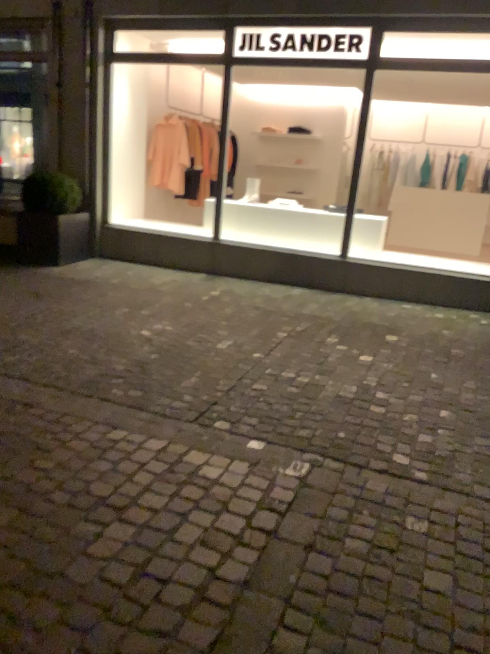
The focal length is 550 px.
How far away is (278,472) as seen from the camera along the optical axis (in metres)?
2.56

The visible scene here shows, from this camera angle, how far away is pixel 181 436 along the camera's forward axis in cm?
283

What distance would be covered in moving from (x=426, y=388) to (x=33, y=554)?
2.63 metres

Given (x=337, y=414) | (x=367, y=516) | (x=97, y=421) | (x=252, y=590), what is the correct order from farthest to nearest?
(x=337, y=414) > (x=97, y=421) > (x=367, y=516) > (x=252, y=590)

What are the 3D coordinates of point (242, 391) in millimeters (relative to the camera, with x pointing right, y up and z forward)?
(-10, -445, 3439)

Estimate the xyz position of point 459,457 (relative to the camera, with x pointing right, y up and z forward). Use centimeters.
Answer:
(110, -70, 280)

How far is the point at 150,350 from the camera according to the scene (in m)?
4.00

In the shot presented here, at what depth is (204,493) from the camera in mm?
2344

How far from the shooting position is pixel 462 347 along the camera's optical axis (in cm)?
447

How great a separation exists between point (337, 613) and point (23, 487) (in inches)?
52.8

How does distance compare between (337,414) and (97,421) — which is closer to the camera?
(97,421)

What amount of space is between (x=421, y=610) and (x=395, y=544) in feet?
1.09

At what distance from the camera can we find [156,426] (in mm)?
2918

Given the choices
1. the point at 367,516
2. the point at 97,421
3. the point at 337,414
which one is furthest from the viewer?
the point at 337,414

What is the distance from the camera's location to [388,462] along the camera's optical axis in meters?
2.71

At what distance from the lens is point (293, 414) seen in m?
3.17

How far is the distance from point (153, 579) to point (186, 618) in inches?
7.6

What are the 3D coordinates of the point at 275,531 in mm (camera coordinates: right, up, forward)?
(123, -822, 2133)

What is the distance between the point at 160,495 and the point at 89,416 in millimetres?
860

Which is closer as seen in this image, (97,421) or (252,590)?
(252,590)

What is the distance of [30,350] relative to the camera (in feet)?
12.6

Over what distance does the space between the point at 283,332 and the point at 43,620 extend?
10.4 feet
